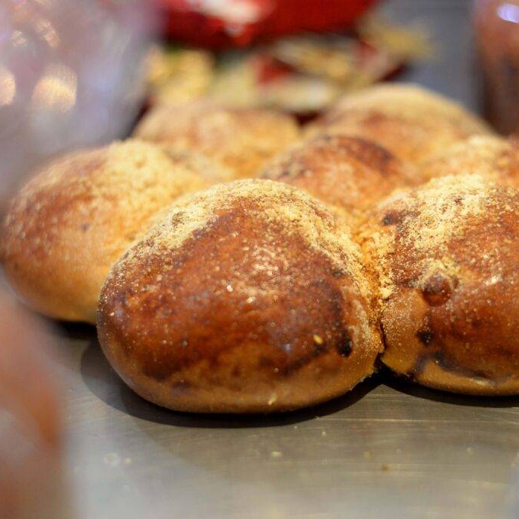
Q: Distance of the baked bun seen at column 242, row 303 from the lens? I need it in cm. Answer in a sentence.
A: Looking through the camera, the baked bun seen at column 242, row 303 is about 41 centimeters away.
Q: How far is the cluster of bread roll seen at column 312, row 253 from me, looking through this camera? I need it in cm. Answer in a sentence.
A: The cluster of bread roll seen at column 312, row 253 sits 43 centimeters from the camera.
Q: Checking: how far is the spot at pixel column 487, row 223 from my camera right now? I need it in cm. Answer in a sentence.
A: The spot at pixel column 487, row 223 has a depth from the camera of 43 centimeters.
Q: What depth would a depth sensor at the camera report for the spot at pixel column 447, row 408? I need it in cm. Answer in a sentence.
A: The camera's distance to the spot at pixel column 447, row 408 comes out to 43 centimeters.
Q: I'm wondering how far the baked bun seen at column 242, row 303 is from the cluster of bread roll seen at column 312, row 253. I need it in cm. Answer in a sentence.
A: The vector from the cluster of bread roll seen at column 312, row 253 to the baked bun seen at column 242, row 303 has a length of 3 centimeters.
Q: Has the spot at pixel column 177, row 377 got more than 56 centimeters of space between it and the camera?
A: No.
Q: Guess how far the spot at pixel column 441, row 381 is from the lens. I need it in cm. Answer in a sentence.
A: The estimated depth of the spot at pixel column 441, row 381 from the camera is 43 centimeters.
